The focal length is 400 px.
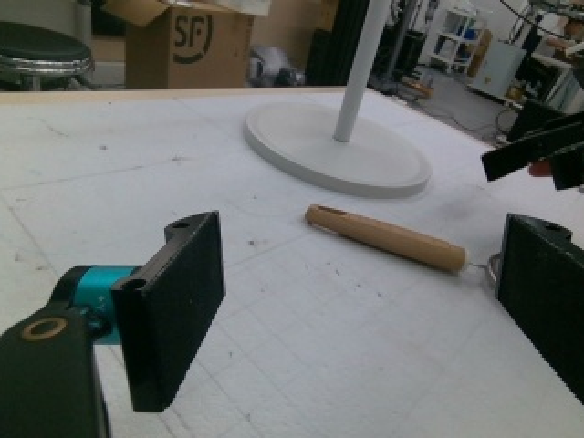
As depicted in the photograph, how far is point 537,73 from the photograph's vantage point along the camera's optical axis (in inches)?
145.43

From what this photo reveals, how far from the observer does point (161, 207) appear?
27.8cm

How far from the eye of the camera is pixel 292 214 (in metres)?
0.31

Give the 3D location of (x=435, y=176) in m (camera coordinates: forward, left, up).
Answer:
(0.450, -0.167, 0.050)

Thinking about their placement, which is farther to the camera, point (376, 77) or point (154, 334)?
point (376, 77)

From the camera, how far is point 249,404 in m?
0.17

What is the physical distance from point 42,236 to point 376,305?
19.6 cm

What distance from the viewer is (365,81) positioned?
39.9 cm

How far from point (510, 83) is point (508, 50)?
31.9 cm

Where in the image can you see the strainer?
(387, 239)

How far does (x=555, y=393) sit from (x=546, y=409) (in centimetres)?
1.7

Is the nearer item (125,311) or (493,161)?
(125,311)

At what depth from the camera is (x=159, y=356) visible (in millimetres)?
70

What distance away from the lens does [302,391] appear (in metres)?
0.18

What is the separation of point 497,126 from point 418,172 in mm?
3408

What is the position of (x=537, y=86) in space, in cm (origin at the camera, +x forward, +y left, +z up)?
(371.6, -242.8, 131.2)

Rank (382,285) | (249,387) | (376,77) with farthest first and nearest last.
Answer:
1. (376,77)
2. (382,285)
3. (249,387)

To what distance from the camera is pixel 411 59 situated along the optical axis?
357.2 centimetres
